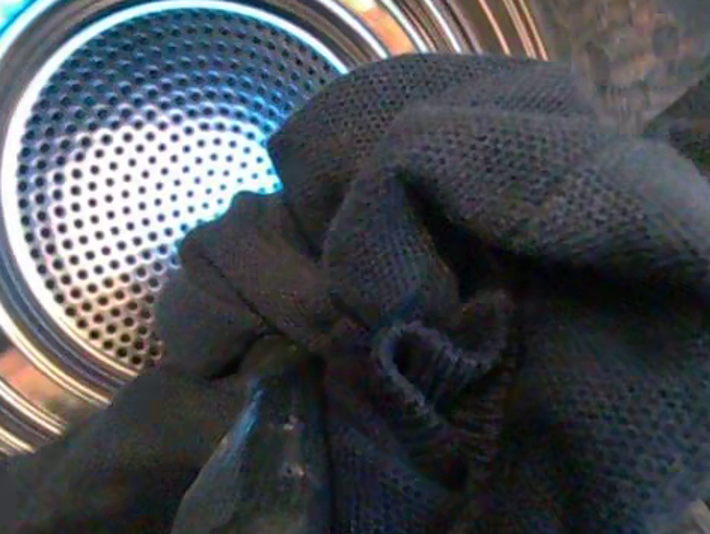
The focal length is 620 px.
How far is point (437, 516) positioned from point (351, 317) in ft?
0.080

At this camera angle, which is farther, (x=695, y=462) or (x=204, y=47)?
(x=204, y=47)

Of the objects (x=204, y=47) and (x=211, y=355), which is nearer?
(x=211, y=355)

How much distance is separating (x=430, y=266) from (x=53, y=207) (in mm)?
462

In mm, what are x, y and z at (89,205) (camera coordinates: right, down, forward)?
(-203, -46, 475)

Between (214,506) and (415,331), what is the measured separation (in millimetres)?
28

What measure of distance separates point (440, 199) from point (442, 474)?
0.100ft

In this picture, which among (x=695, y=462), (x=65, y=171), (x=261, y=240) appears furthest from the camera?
(x=65, y=171)

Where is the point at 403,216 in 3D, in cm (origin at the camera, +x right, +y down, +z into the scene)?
(0.5, -0.5, 6.6)

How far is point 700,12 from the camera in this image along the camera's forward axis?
1.435ft

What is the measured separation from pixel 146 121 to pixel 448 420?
0.474m

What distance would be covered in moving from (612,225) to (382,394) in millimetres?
30

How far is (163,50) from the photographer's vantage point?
1.610 ft

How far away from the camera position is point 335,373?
7.5 cm

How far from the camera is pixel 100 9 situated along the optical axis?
476mm

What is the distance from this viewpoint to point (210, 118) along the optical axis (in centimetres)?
50.5

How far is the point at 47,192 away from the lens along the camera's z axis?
0.462 m

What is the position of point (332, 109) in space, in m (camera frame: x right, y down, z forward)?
(-0.003, -0.021, 0.084)

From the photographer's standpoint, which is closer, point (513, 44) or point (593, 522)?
point (593, 522)

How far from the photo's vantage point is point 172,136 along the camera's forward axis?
498mm

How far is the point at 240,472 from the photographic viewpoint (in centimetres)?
6.4

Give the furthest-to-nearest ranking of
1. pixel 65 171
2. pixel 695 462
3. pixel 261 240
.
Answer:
pixel 65 171, pixel 261 240, pixel 695 462

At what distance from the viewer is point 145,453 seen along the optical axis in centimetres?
10.0
